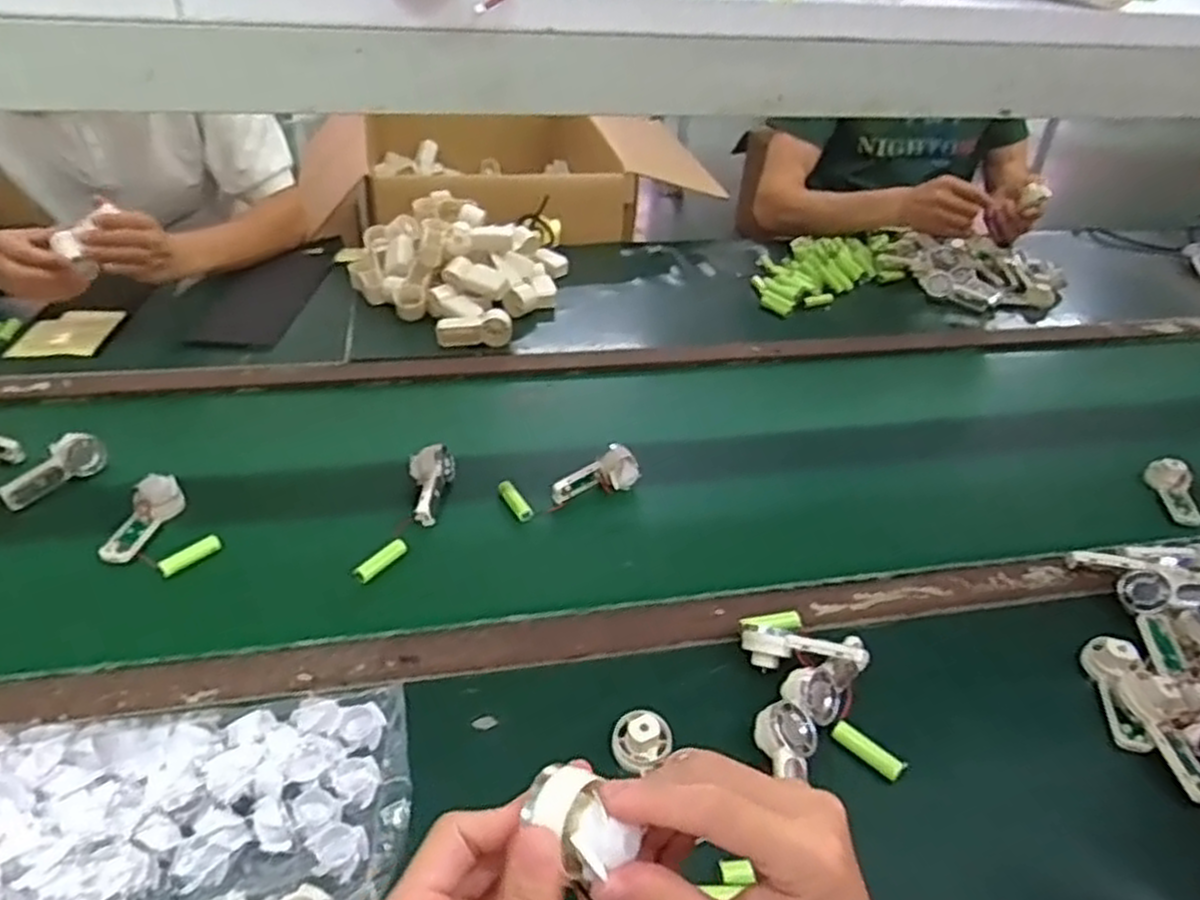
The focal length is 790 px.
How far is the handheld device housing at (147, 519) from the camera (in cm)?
70.2
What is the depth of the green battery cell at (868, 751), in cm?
55.8
